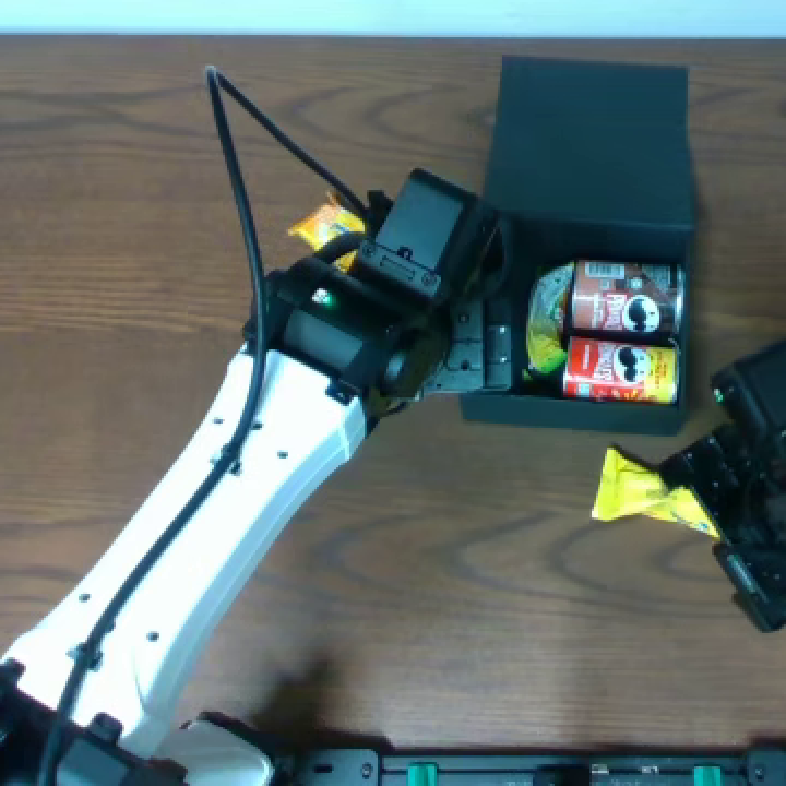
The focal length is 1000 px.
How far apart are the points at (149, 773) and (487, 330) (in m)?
0.363
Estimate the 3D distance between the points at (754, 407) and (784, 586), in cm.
15.1
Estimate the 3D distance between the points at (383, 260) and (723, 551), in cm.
32.2
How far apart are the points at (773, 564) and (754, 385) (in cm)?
15.5
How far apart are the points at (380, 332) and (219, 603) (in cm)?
14.4
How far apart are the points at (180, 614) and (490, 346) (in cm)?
31.6
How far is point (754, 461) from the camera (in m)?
0.712
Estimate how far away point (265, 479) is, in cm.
44.4
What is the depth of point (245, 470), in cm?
44.3
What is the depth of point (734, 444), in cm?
73.5
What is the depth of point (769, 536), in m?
0.647
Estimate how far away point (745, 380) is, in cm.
61.3
